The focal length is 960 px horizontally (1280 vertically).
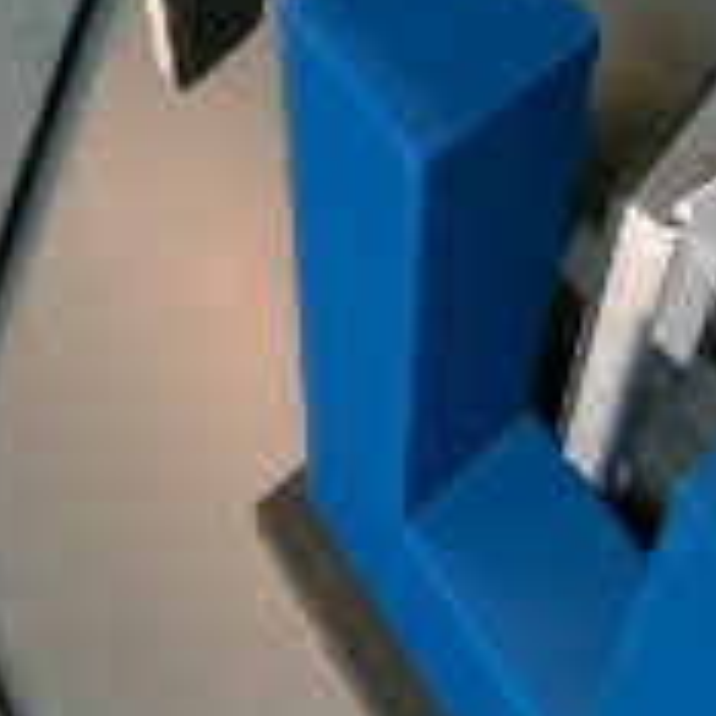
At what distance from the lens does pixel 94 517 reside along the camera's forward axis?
0.985 ft

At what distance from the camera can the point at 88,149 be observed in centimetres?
30.2

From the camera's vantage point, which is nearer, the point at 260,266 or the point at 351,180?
the point at 351,180

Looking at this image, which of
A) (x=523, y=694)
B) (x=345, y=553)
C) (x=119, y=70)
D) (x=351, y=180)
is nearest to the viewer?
(x=351, y=180)

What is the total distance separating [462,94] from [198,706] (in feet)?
0.632

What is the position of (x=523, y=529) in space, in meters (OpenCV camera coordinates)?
(0.028, 0.022, 0.164)

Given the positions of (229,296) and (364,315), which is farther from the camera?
(229,296)

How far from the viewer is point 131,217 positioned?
289 millimetres

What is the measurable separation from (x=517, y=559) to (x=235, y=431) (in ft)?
0.389

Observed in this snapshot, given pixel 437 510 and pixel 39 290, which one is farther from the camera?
pixel 39 290

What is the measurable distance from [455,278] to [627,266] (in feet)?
0.076

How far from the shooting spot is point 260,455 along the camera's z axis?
257mm

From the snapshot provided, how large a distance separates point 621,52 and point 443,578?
0.092 metres

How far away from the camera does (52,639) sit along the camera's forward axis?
0.314 metres

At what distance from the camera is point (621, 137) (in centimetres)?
19.7

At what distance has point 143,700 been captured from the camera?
0.286 m

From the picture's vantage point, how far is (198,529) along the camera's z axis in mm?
271

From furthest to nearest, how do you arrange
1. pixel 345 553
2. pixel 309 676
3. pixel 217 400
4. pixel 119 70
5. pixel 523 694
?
1. pixel 119 70
2. pixel 217 400
3. pixel 309 676
4. pixel 345 553
5. pixel 523 694

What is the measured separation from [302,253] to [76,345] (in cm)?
17.2

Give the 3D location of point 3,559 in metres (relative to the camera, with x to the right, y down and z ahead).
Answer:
(-0.125, 0.054, 0.332)

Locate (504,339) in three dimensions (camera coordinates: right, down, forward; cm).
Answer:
(2.3, -0.2, 15.2)

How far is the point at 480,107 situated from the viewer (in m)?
0.116

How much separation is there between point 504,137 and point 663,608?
4.7 centimetres
